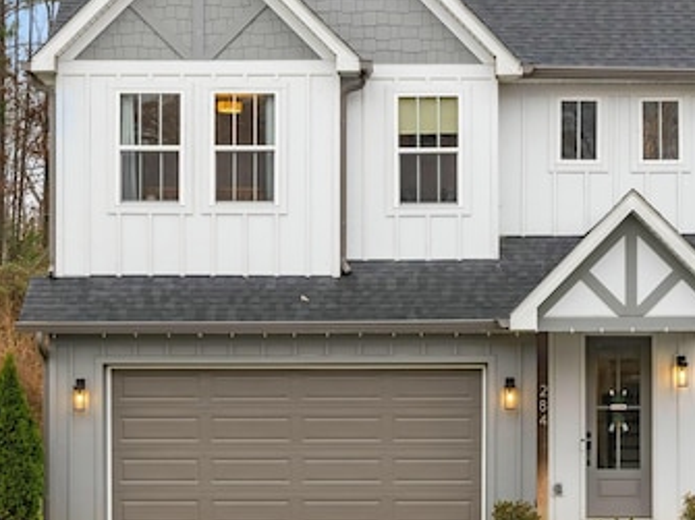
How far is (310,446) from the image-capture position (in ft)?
53.6

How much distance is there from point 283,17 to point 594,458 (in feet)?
20.6

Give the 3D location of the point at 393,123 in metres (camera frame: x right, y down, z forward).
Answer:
(0.55, -1.64, 16.70)

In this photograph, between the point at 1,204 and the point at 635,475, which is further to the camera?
the point at 1,204

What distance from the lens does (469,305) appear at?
16.0m

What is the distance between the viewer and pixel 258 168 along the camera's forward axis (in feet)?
53.8

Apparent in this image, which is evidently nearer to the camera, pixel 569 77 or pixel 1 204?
pixel 569 77

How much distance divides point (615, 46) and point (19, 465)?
27.9ft

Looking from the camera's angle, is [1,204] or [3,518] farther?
[1,204]

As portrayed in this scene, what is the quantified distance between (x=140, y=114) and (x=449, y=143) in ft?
12.0

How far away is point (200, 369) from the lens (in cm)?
1633

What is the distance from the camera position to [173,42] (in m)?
16.4

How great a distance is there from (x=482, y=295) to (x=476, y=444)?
173 cm

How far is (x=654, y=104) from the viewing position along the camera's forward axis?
16989 millimetres

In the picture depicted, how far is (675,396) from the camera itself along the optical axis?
16214mm

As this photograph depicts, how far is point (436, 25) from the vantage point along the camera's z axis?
16.7 metres

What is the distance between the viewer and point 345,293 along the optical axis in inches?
637

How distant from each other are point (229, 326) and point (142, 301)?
1114 mm

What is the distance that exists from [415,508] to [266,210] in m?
3.86

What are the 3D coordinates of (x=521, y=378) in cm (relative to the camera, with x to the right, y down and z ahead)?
(200, 135, 1608)

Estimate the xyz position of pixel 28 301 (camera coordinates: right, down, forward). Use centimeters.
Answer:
(-359, 46, 1600)
